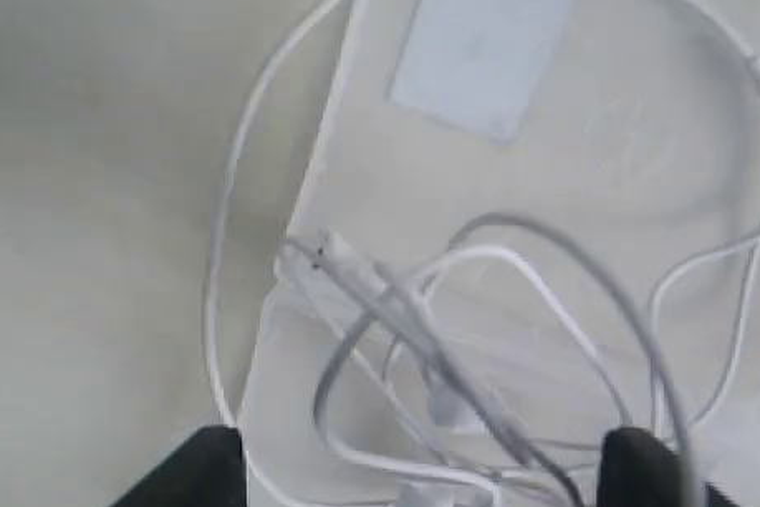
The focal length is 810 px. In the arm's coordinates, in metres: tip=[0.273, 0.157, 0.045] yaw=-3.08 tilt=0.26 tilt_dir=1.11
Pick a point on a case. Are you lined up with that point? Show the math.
Case: at (671, 93)
Spot straight below the gripper: (452, 260)
Gap right in the picture ~ 0.037 m
Gap up in the picture ~ 0.039 m
Picture right, in the arm's axes = (cos(yaw), sin(yaw)) = (cos(-3.08), sin(-3.08)) = (-0.998, -0.062)
Picture up, in the arm's axes = (-sin(yaw), cos(yaw)) = (0.062, -0.998)
Move = gap right * picture right + gap up * picture up = 0.037 * (-0.998, -0.062) + 0.039 * (0.062, -0.998) = (-0.035, -0.041) m
Goal = tip + move = (0.273, 0.157) + (-0.035, -0.041) = (0.238, 0.116) m
Length of the move = sqrt((-0.035)**2 + (-0.041)**2) = 0.054 m
Lined up (within 0.02 m)? 0.054 >= 0.02, so no
